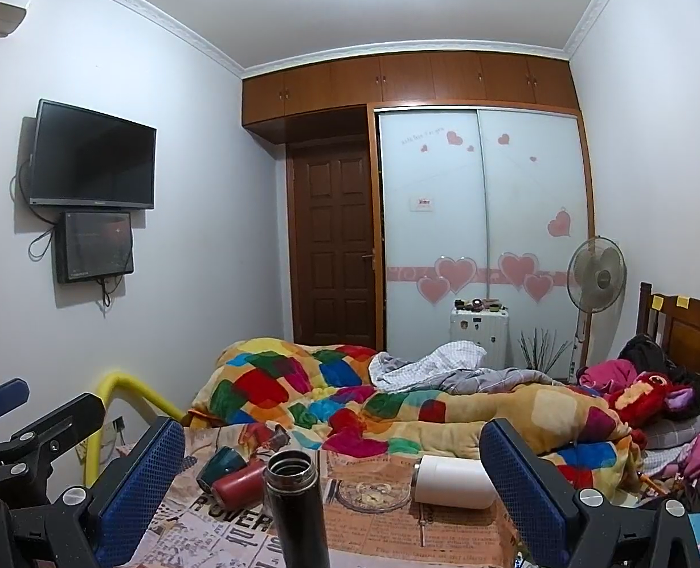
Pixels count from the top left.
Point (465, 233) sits 2.30m from the camera.
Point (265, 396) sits 1.01m from the camera.
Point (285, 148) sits 3.19m from the camera.
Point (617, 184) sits 1.63m from the camera.
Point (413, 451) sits 0.82m from the camera.
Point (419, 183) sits 2.35m from the camera.
